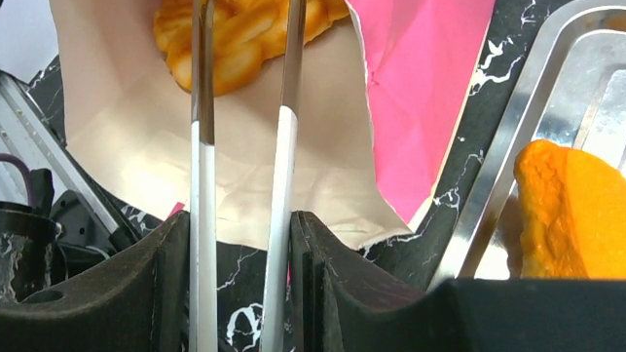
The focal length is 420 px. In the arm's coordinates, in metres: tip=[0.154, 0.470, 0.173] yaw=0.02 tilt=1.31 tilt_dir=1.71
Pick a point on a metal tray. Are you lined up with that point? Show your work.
Metal tray: at (592, 102)
Where the gripper would land if it went straight down: (343, 279)
Error right in the picture ~ 0.163 m
Error up in the picture ~ 0.092 m
Picture right, in the arm's axes = (cos(yaw), sin(yaw)) = (cos(0.02), sin(0.02)) = (1.000, 0.020)
Picture up, in the arm's axes = (-sin(yaw), cos(yaw)) = (-0.020, 1.000)
Move = error right * picture right + error up * picture up = 0.163 * (1.000, 0.020) + 0.092 * (-0.020, 1.000) = (0.161, 0.095) m
New position = tip + move = (0.154, 0.470) + (0.161, 0.095) = (0.315, 0.565) m
Distance to move = sqrt(0.161**2 + 0.095**2) = 0.187 m
Lined up (within 0.02 m)? 0.187 >= 0.02, so no
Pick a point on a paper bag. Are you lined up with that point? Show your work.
Paper bag: at (138, 142)
Where the gripper would land if it went straight down: (343, 279)
Error right in the picture ~ -0.079 m
Error up in the picture ~ 0.063 m
Picture right, in the arm's axes = (cos(yaw), sin(yaw)) = (cos(0.02), sin(0.02)) = (1.000, 0.020)
Picture up, in the arm's axes = (-sin(yaw), cos(yaw)) = (-0.020, 1.000)
Move = error right * picture right + error up * picture up = -0.079 * (1.000, 0.020) + 0.063 * (-0.020, 1.000) = (-0.080, 0.061) m
New position = tip + move = (0.154, 0.470) + (-0.080, 0.061) = (0.074, 0.531) m
Distance to move = sqrt((-0.080)**2 + 0.061**2) = 0.101 m
Lined up (within 0.02 m)? 0.101 >= 0.02, so no
